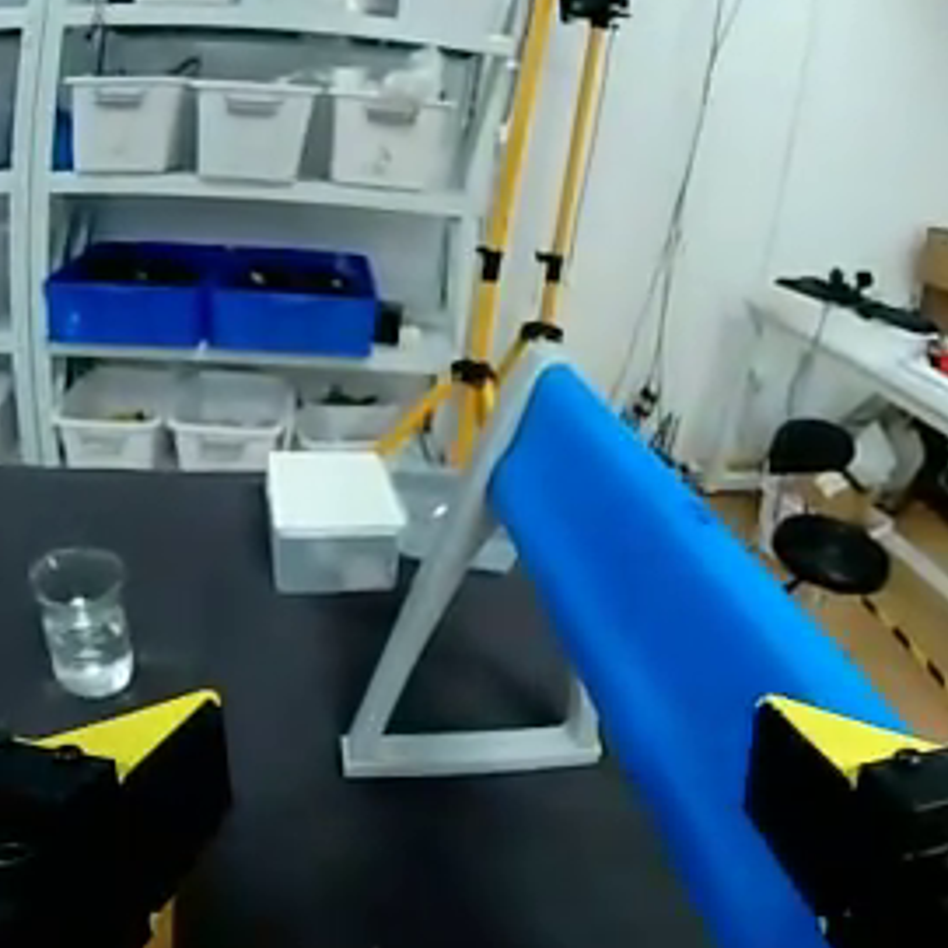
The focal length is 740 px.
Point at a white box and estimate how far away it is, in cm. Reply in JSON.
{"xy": [334, 522], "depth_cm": 56.0}
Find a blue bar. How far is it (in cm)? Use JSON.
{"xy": [627, 627], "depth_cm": 21.4}
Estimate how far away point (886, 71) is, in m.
2.465
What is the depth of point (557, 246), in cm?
202.2
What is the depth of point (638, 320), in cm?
262.8
